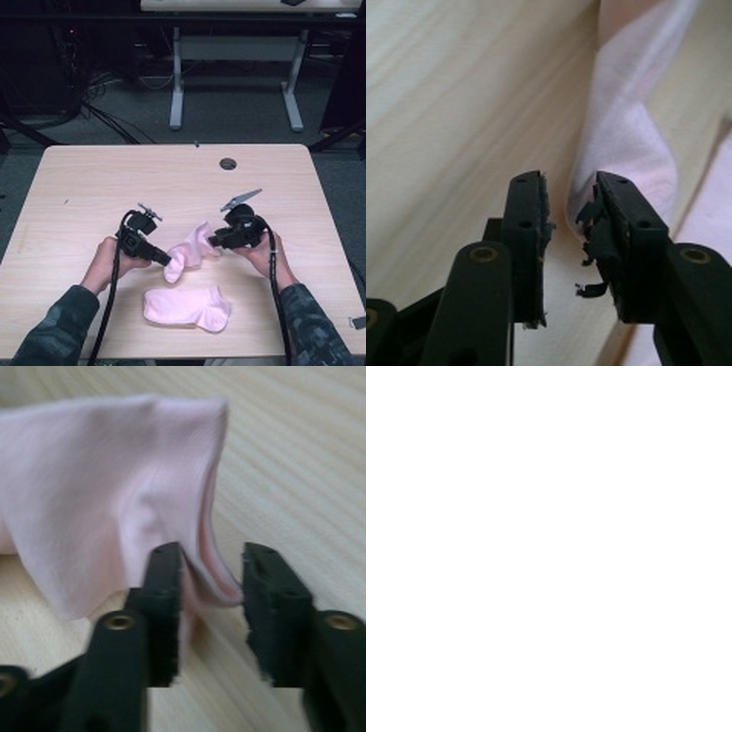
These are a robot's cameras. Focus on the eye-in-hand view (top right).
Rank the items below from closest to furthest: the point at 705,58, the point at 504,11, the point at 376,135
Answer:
the point at 376,135, the point at 504,11, the point at 705,58

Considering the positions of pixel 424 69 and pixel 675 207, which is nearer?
pixel 424 69

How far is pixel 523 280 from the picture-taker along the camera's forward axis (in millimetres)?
77

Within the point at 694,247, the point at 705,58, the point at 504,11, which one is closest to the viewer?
the point at 694,247

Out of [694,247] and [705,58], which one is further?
[705,58]

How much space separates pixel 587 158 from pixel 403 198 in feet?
0.212

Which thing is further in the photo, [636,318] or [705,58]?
[705,58]

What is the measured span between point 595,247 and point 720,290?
3.0cm

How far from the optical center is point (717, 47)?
0.191 m

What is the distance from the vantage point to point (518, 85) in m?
0.140

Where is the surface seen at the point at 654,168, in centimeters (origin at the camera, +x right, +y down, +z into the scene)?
(4.4, -0.6, 14.6)

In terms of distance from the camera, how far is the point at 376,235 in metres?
0.111

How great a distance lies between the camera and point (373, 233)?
4.36 inches

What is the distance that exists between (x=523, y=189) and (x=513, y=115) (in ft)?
0.176

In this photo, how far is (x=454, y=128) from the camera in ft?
0.415

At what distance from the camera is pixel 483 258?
6.9 centimetres

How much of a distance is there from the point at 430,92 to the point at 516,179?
0.181 feet

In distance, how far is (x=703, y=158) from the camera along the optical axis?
0.174 metres

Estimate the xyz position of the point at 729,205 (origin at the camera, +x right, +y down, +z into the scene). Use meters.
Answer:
(0.088, 0.011, 0.172)

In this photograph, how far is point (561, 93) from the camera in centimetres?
14.7

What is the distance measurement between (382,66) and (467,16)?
3.9 centimetres

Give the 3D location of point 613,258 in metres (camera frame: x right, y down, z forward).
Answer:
(0.015, 0.017, 0.081)

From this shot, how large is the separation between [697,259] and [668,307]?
0.012 m
